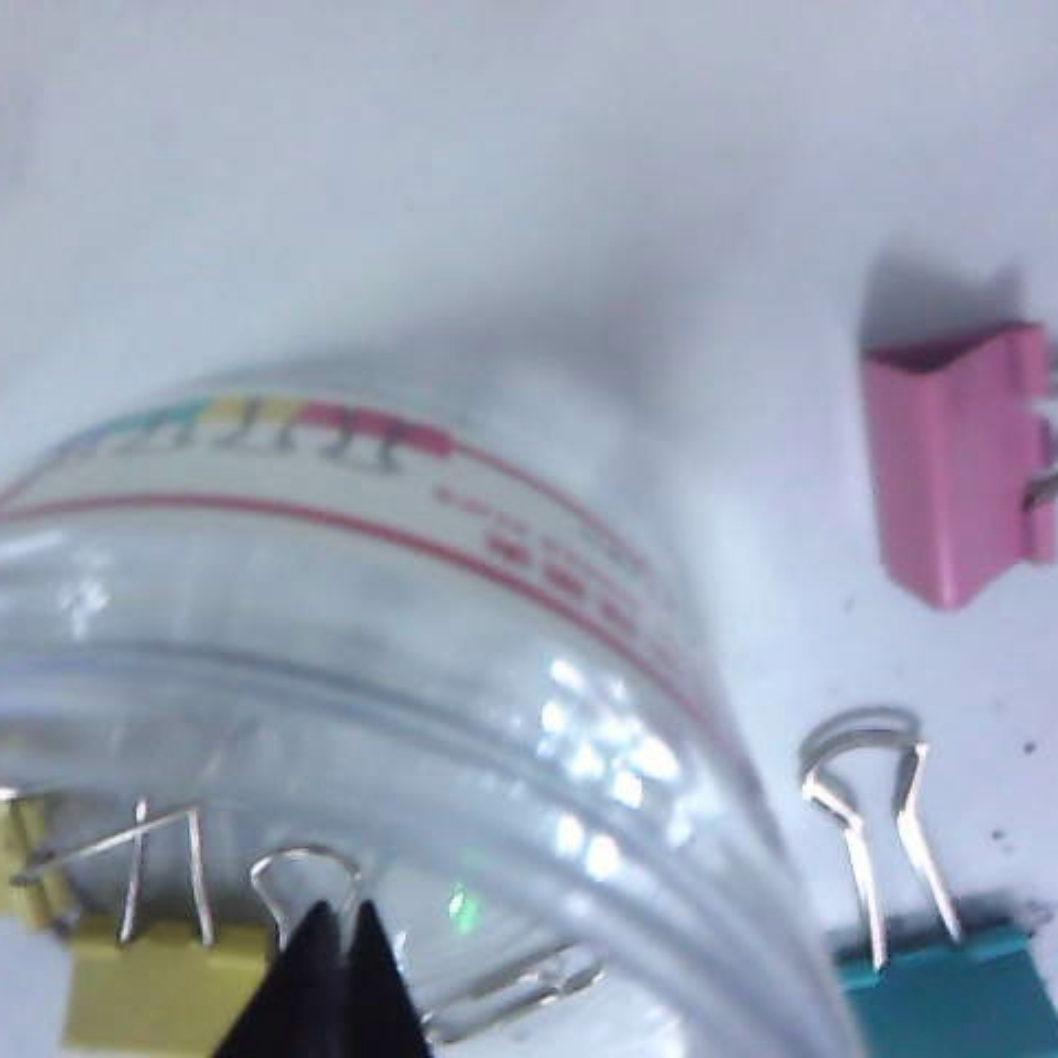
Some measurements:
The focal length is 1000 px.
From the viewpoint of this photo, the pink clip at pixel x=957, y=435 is 9.7 cm away.
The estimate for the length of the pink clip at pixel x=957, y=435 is 2.5 cm.
